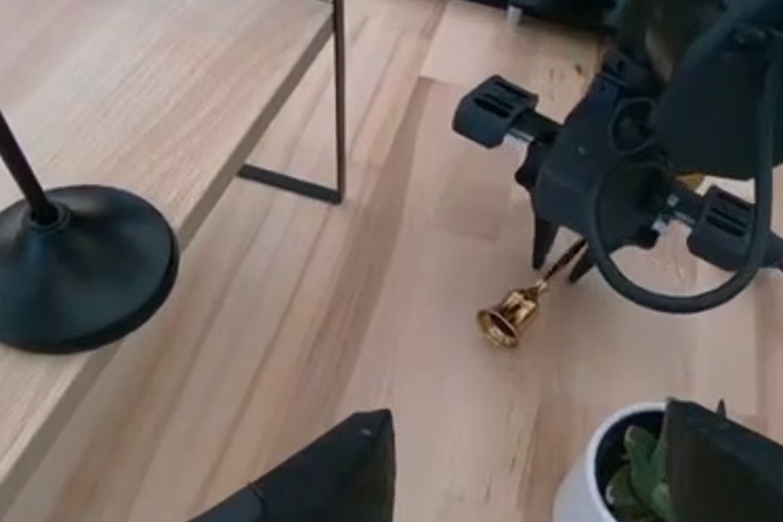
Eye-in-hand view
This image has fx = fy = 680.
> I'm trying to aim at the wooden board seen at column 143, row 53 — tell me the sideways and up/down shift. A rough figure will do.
0.16 meters to the left, 0.06 meters up
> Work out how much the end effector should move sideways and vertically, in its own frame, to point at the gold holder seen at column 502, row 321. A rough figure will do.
0.01 meters to the right, 0.08 meters down
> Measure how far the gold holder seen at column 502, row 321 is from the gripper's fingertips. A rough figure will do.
0.29 meters
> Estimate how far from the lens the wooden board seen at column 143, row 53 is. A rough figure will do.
0.30 meters
